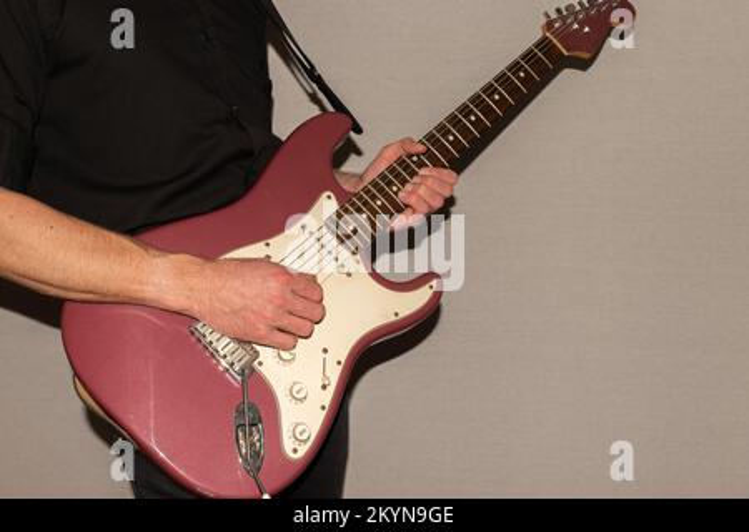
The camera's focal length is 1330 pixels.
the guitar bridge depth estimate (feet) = 5.1
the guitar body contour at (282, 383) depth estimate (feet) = 5.2
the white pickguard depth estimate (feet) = 5.3
